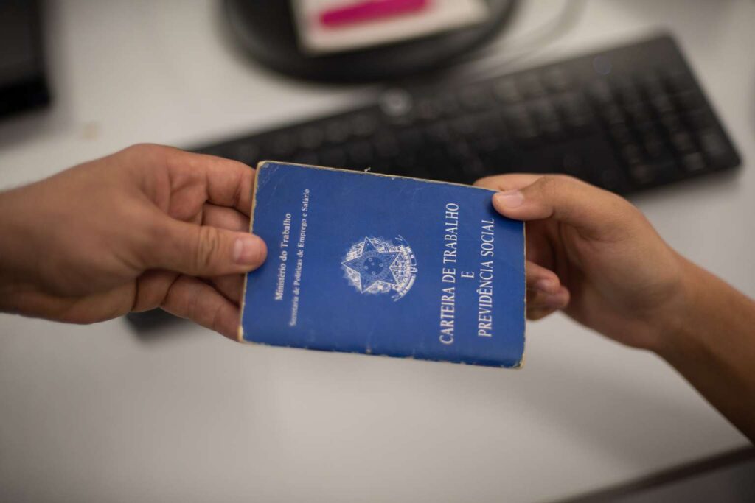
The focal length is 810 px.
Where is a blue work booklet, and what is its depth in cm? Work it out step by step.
Pixel: (383, 268)
Endpoints: (252, 229), (524, 294)
Apparent size = sqrt((524 - 252)^2 + (294 - 229)^2) = 280 px
Actual size ≈ 14.2 cm
Depth = focal length * actual size / apparent size = 810 * 14.2 / 280 = 41.1 cm
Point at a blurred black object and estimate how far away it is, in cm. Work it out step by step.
Pixel: (523, 126)
Endpoints: (197, 149), (714, 113)
Apparent size = sqrt((714 - 197)^2 + (149 - 113)^2) = 518 px
Actual size ≈ 33.3 cm
Depth = focal length * actual size / apparent size = 810 * 33.3 / 518 = 52.1 cm
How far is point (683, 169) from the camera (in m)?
0.513
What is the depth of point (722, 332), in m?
0.480
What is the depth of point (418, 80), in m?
0.569
